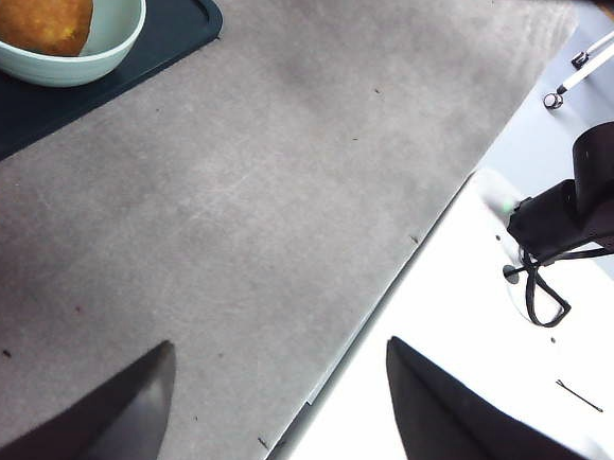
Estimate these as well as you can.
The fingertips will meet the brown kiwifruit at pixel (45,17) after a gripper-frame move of 15 centimetres to the left, 9 centimetres up and 23 centimetres forward.
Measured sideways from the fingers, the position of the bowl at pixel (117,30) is 12 centimetres to the left.
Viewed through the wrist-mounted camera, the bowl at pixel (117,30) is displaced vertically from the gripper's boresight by 9 centimetres up.
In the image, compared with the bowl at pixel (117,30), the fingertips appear lower.
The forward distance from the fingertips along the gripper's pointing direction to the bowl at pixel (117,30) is 27 centimetres.
